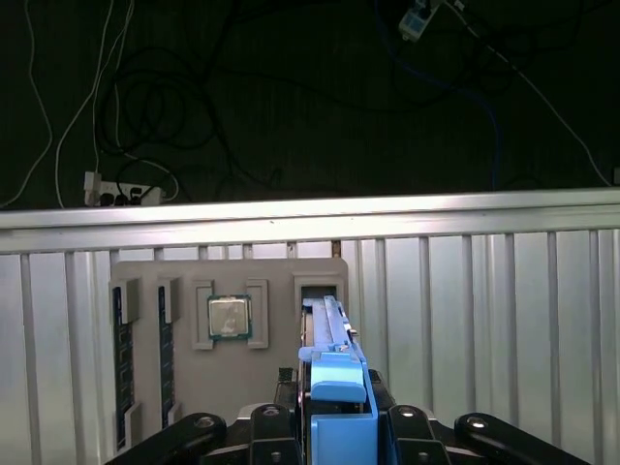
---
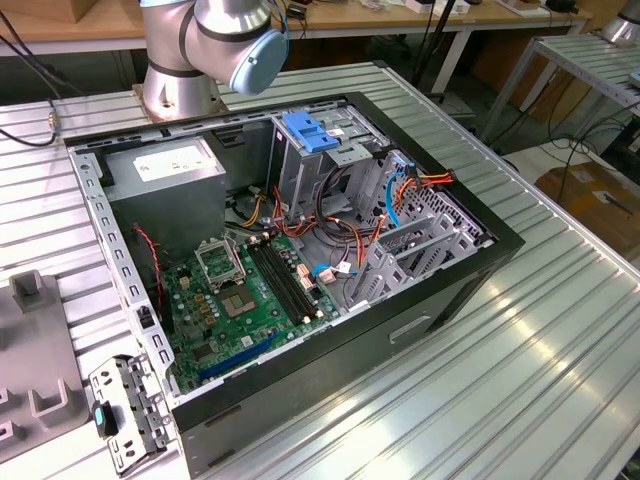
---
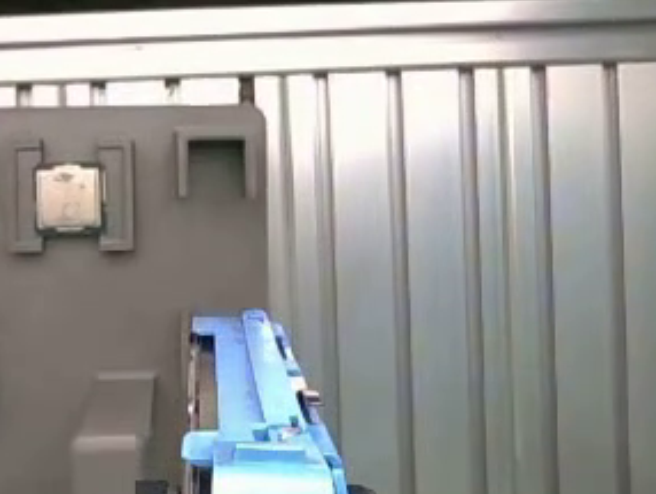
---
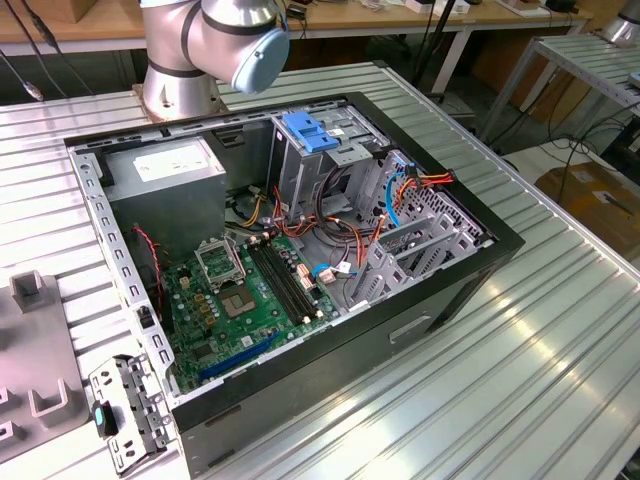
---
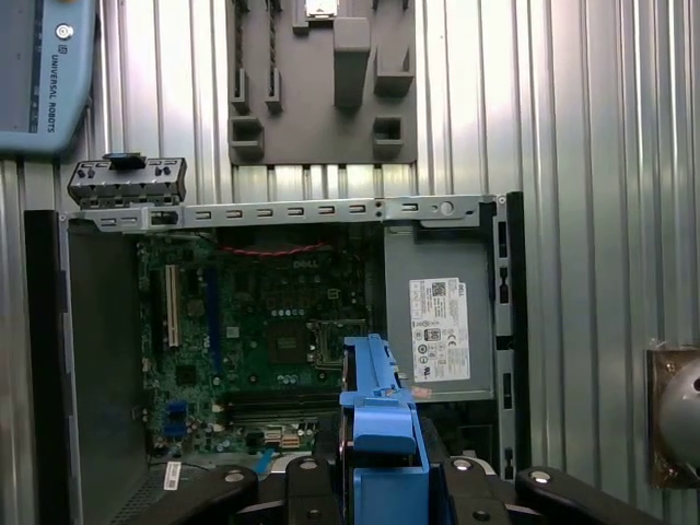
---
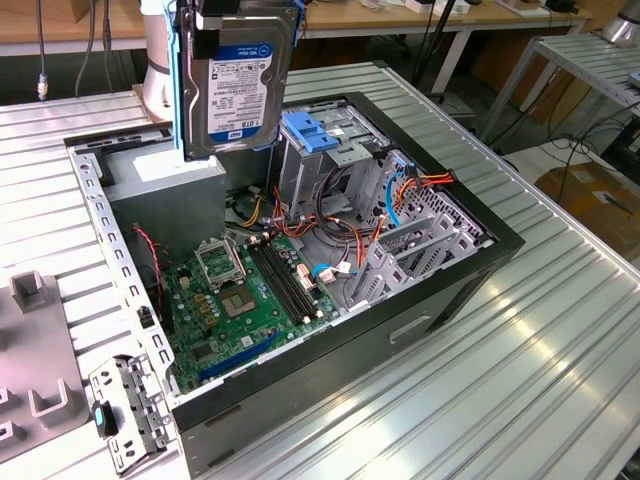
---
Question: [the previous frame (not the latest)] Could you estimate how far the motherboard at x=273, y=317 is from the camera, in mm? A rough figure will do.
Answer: The picture puts the motherboard at x=273, y=317 at a depth of 467 mm.

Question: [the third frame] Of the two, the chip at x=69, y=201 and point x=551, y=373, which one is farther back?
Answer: Of the chip at x=69, y=201 and point x=551, y=373, the camera is farther from point x=551, y=373.

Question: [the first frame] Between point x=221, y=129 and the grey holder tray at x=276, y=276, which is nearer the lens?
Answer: From the camera's viewpoint, the closer of the grey holder tray at x=276, y=276 and point x=221, y=129 is the grey holder tray at x=276, y=276.

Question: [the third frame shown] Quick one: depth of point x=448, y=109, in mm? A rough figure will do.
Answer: The distance between the lens and point x=448, y=109 is 503 mm.

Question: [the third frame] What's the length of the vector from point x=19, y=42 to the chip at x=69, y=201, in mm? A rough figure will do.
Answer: The straight-line distance between point x=19, y=42 and the chip at x=69, y=201 is 91 mm.

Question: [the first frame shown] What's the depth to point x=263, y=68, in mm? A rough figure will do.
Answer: The picture puts point x=263, y=68 at a depth of 1161 mm.

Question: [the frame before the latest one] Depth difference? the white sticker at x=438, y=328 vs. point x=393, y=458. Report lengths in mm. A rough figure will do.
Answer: Depth-wise, the white sticker at x=438, y=328 exceeds point x=393, y=458 by 207 mm.

